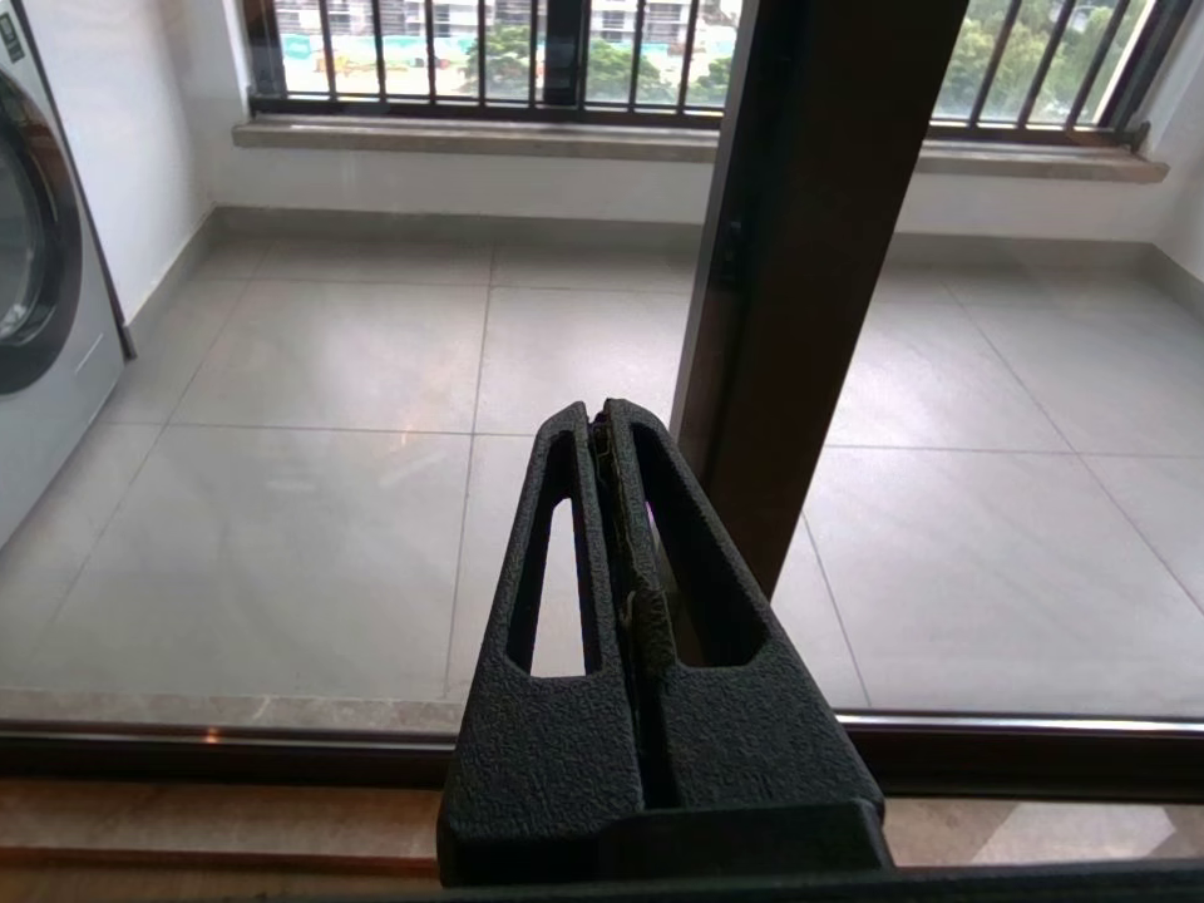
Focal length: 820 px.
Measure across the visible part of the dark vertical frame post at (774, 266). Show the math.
Physical size: about 12.2 cm
Endpoints: (704, 244), (870, 297)
Size in the image = sqrt((870 - 704)^2 + (297 - 244)^2) = 174 px
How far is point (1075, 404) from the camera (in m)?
1.713
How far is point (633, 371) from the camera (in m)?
1.776
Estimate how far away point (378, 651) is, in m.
1.217
